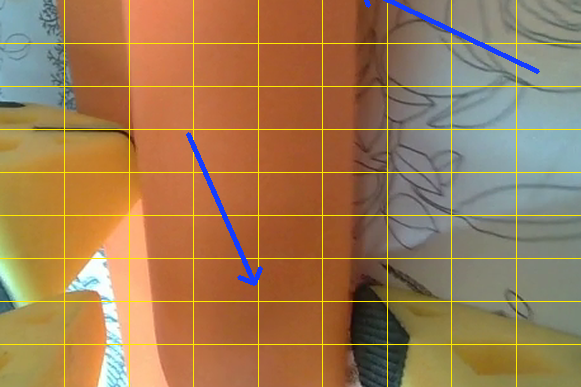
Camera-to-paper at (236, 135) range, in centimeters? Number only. 7.4
